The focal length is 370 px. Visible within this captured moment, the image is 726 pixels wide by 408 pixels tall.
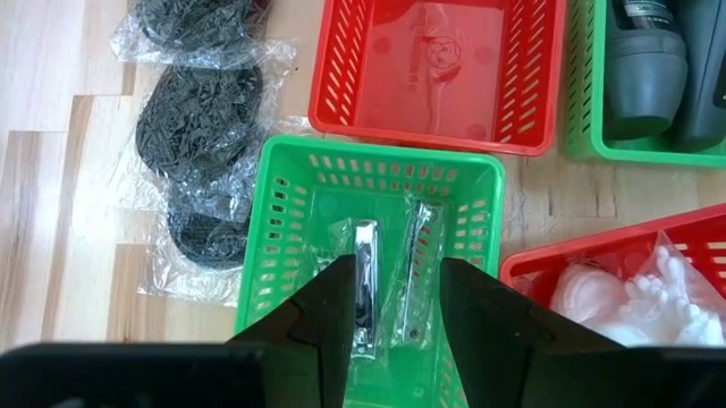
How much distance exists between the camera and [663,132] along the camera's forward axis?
8.12 inches

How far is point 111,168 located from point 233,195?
97mm

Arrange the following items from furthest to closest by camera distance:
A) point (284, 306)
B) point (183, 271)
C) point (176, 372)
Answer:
point (183, 271)
point (284, 306)
point (176, 372)

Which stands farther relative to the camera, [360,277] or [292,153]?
[360,277]

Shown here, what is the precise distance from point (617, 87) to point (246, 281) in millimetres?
203

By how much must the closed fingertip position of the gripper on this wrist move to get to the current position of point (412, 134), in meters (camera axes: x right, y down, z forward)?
(0.013, -0.052, 0.063)

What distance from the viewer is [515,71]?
208 mm

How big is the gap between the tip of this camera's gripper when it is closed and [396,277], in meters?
0.104

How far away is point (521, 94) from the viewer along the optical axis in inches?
7.64

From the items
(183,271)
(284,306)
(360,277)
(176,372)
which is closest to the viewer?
(176,372)

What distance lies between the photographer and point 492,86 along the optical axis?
22.6 cm

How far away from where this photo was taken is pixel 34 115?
0.253 m

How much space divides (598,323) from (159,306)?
23.8 centimetres

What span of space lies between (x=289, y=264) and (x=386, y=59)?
140 mm

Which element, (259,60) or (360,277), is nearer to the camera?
(360,277)

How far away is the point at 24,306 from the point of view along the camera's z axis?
0.238 meters

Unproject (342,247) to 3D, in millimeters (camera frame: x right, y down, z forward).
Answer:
(-12, 25, 220)

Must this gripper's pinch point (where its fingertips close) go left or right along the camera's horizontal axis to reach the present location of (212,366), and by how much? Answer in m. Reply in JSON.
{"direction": "left", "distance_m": 0.025}

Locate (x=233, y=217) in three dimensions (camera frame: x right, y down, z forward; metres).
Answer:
(-0.076, 0.007, 0.215)

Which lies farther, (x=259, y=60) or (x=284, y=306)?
(x=259, y=60)

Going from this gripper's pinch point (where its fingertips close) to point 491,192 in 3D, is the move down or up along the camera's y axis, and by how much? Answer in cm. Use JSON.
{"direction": "up", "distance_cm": 2.5}

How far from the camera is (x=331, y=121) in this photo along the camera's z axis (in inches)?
7.61

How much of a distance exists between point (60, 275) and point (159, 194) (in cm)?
8.4

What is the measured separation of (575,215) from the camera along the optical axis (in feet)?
0.706

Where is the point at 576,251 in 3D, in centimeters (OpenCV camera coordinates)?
(9.3, 2.0, 16.0)

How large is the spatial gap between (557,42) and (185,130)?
20.9 centimetres

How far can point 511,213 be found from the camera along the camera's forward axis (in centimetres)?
21.8
